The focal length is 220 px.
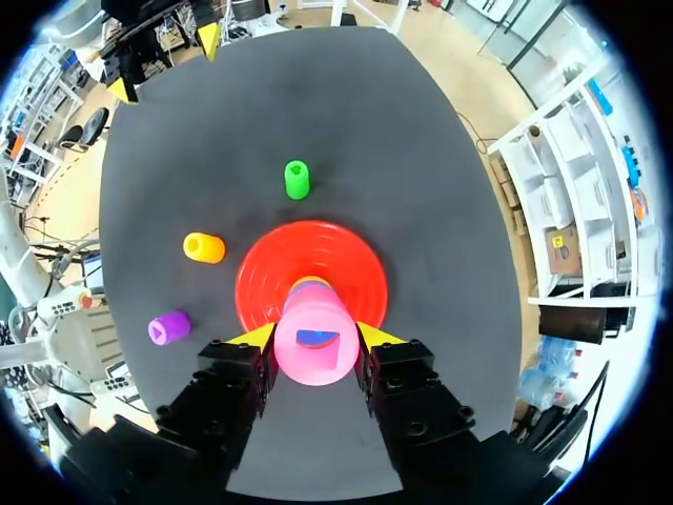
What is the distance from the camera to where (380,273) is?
23.8 cm

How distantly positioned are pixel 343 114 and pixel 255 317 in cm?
29.5

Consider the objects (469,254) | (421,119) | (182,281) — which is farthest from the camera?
(421,119)

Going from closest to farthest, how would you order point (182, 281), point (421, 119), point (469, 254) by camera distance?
point (182, 281), point (469, 254), point (421, 119)

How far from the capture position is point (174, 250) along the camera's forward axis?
24.8 centimetres

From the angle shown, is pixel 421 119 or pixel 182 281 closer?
pixel 182 281

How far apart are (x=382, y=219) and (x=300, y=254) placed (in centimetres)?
11.1

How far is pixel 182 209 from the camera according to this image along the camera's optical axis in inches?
10.05

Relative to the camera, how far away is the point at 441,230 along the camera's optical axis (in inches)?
10.65

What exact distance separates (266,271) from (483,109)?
2011mm

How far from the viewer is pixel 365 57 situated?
30.6 centimetres

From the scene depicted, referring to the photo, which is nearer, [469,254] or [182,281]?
[182,281]

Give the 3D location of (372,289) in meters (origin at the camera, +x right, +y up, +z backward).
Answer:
(0.053, -0.048, -0.235)

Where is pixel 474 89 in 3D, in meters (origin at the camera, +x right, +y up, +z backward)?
(1.312, 1.352, -1.226)

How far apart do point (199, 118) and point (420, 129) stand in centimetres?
35.1

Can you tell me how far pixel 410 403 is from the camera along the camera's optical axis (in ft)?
0.179

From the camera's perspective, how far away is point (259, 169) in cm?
26.7

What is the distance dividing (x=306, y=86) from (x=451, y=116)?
0.257 meters

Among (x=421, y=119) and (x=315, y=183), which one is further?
(x=421, y=119)

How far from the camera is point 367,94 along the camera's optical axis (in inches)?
11.51

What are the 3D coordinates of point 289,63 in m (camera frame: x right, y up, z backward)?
(-0.060, 0.325, -0.295)

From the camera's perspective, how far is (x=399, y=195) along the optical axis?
0.273 m

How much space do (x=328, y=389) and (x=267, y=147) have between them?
0.325 meters
